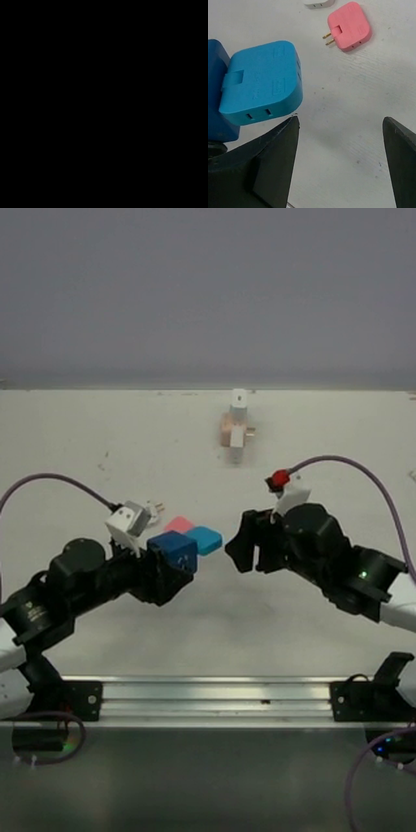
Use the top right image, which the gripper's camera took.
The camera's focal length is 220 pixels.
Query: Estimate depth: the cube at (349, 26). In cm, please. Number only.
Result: 32.3
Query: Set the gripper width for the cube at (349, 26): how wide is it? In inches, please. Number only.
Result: 2.3
